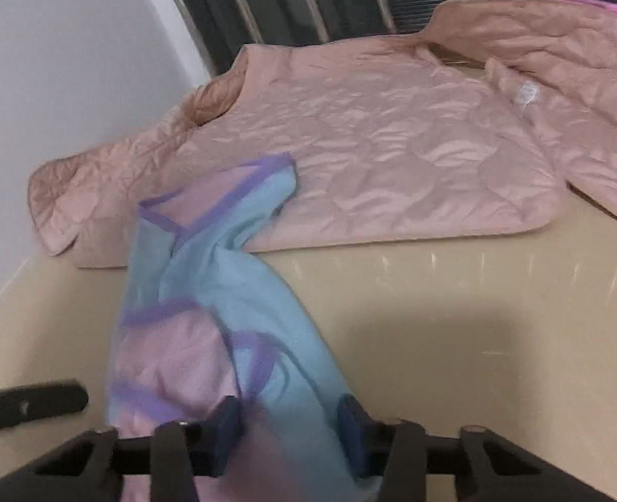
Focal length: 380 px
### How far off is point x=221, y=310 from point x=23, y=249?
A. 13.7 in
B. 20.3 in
B.

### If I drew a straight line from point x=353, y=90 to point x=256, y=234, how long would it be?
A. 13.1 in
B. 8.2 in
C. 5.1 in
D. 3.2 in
A.

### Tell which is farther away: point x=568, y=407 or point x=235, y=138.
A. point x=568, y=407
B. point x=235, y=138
B.

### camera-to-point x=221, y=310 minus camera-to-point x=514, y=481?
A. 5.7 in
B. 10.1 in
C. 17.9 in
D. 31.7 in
A.

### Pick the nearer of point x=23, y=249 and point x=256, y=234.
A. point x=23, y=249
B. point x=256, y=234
B.

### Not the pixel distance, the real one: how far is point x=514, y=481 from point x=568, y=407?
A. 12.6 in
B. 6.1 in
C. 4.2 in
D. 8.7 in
C.

